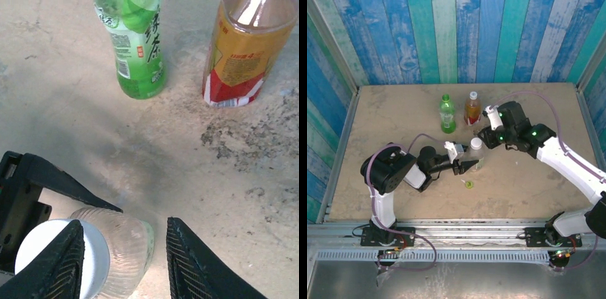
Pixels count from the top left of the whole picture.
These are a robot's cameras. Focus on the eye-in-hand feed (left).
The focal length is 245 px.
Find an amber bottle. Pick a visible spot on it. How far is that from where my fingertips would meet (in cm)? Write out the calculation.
Where the fingertips would meet: pixel (125, 231), depth ≈ 9.6 cm
Amber bottle: pixel (240, 56), depth ≈ 22.9 cm
Forward = object depth - fingertip depth = 22.9 - 9.6 = 13.3 cm
Right of the fingertips ≈ 11.1 cm
Down from the fingertips ≈ -11.9 cm
Total distance = √(forward² + right² + down²) = √(13.3² + 11.1² + (-11.9)²) = 21.0 cm
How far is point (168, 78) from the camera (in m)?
0.361
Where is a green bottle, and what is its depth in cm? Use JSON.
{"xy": [137, 56], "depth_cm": 27.2}
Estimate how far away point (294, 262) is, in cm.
25.7
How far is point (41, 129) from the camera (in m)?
0.376
